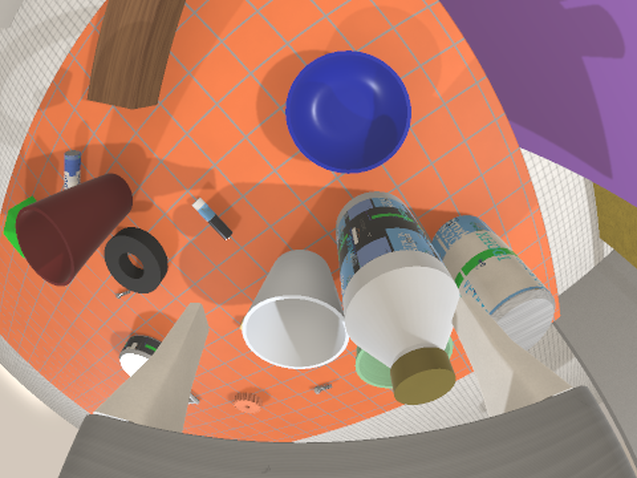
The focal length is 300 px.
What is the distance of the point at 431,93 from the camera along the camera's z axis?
210mm

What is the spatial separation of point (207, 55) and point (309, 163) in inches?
4.85

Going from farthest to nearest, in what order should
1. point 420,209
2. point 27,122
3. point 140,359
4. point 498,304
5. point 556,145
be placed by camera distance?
point 27,122 → point 556,145 → point 140,359 → point 420,209 → point 498,304

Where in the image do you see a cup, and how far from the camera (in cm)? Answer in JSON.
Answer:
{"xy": [296, 320], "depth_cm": 27.6}

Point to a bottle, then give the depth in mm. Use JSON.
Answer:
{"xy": [397, 295], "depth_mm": 144}

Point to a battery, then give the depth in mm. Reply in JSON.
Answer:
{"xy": [212, 218], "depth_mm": 252}

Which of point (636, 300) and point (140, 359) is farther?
point (636, 300)

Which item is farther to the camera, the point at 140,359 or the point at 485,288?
the point at 140,359

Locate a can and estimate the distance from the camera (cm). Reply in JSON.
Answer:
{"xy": [495, 279], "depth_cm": 17.7}

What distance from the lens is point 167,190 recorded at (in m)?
0.249

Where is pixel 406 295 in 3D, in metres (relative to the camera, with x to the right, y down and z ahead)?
(0.044, 0.028, 0.143)

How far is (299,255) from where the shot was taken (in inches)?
10.40

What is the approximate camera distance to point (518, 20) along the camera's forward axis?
35.6cm

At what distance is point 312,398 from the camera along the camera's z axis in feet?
1.301

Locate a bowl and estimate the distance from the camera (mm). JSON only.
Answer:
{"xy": [348, 112], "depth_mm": 216}

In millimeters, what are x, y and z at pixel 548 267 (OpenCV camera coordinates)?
(279, 34, 290)

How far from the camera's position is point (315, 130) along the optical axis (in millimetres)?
220

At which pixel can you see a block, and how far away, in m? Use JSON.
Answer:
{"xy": [133, 52], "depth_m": 0.156}

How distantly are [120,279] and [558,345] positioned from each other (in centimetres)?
238.2

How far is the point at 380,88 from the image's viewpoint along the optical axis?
202 millimetres

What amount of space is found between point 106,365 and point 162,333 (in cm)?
18.7

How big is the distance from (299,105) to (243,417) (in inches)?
18.49

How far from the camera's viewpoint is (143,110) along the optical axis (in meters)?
0.213
